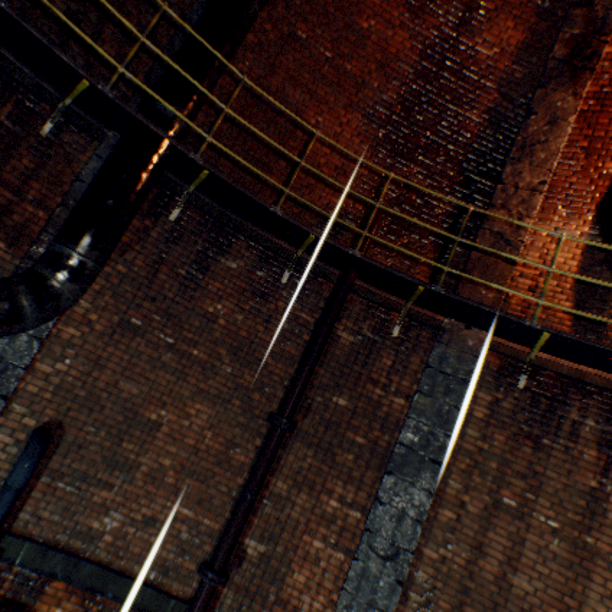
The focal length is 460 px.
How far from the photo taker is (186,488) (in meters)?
6.30

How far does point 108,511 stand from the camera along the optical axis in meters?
6.01

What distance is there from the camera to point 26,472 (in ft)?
17.3

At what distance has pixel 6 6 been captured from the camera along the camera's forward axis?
13.8 ft

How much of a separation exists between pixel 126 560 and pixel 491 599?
180 inches

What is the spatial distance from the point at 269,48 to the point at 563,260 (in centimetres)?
543

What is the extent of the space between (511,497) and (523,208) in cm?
409

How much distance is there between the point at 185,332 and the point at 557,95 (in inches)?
255

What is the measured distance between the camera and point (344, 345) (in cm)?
699

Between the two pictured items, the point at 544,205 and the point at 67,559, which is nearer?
the point at 67,559

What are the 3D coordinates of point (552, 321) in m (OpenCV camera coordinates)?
(3.54, 0.20, 6.79)

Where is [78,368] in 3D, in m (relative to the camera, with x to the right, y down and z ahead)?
(-2.95, 0.80, 5.94)

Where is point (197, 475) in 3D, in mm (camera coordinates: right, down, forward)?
(-1494, 2292, 6347)

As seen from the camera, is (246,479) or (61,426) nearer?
(61,426)

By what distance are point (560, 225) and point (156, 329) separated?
613cm

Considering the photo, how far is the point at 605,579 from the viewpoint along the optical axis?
558cm

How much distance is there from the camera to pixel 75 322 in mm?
5917

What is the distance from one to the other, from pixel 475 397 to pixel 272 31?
6152 millimetres

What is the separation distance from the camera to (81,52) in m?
5.67

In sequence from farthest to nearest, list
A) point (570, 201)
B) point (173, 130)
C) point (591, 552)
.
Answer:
point (570, 201) > point (591, 552) > point (173, 130)

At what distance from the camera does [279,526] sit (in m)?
6.39

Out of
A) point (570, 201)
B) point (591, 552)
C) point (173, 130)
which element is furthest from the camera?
point (570, 201)

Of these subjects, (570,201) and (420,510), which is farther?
(570,201)
